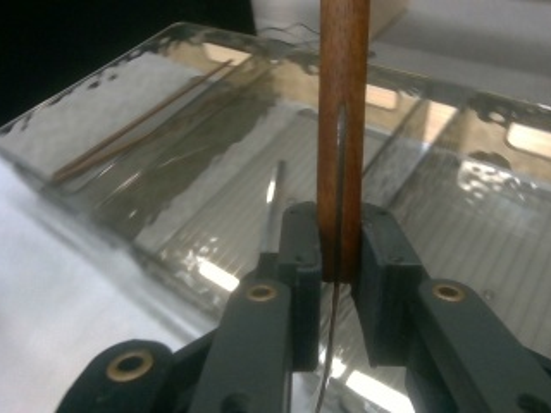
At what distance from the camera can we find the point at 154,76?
485 millimetres

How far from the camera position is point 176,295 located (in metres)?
0.304

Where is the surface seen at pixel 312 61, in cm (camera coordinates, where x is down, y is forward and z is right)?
(-15.1, 38.6, 3.9)

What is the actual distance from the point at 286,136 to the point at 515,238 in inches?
9.60

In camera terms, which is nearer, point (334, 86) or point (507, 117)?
point (334, 86)

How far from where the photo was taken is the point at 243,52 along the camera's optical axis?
451mm

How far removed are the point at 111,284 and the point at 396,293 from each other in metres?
0.306

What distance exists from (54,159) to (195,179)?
0.164m

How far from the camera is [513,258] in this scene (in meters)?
0.277

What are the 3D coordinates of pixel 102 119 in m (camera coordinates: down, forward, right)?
(-0.102, 0.451, -0.202)

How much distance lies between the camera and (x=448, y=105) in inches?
12.51

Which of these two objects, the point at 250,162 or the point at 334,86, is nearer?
the point at 334,86

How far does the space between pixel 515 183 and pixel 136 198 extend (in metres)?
0.362

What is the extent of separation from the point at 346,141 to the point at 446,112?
283 mm

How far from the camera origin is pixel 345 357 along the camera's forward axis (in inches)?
9.77

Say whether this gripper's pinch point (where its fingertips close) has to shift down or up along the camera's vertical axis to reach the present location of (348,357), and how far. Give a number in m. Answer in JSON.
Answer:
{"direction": "down", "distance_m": 0.095}

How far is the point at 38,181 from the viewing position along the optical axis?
32.6 centimetres

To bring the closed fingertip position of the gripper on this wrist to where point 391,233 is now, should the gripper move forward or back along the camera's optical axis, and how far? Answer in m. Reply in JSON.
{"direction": "back", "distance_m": 0.027}

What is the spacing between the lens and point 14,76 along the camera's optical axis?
0.632 m

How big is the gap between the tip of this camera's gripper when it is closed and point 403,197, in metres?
0.157

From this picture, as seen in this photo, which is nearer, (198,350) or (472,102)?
(198,350)

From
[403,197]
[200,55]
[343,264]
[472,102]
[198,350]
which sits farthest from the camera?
[200,55]

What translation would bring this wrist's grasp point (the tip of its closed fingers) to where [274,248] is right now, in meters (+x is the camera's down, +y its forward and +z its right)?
(0.029, 0.207, -0.017)

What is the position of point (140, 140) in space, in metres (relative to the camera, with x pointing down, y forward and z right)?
(-0.078, 0.453, -0.159)

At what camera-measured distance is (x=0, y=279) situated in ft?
1.152

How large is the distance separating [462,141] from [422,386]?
32.3cm

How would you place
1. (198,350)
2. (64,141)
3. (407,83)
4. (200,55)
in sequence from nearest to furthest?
(198,350) < (407,83) < (64,141) < (200,55)
